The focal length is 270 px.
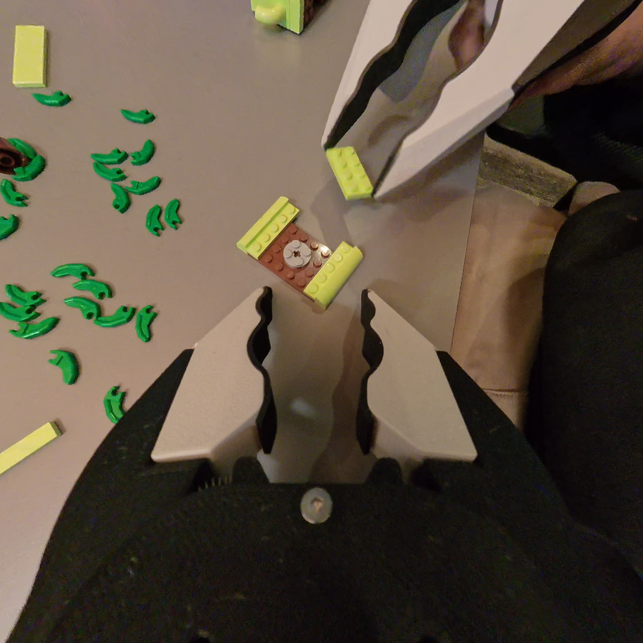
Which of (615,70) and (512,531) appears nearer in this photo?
(512,531)

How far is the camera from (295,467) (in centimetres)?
13.5

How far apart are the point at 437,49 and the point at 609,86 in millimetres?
122

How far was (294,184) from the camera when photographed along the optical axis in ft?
0.573

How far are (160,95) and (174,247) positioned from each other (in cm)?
11.1

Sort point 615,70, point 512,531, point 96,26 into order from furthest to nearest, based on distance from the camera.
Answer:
point 96,26 → point 615,70 → point 512,531

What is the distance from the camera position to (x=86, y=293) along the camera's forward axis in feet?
0.471

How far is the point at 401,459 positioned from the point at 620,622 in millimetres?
128

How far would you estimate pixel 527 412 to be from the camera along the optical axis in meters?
0.163

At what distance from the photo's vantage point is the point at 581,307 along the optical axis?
0.137 metres

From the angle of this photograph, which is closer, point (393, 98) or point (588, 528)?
point (588, 528)

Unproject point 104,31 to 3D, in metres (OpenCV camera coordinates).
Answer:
(-0.149, -0.200, 0.185)

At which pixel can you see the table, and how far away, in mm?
(208, 104), 181 mm

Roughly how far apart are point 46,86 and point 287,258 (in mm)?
191

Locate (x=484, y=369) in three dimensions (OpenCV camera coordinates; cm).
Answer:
(10.5, 3.1, 17.3)

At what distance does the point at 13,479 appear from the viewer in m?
0.121

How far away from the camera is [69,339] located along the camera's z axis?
13.7cm

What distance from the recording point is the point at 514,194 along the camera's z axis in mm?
203
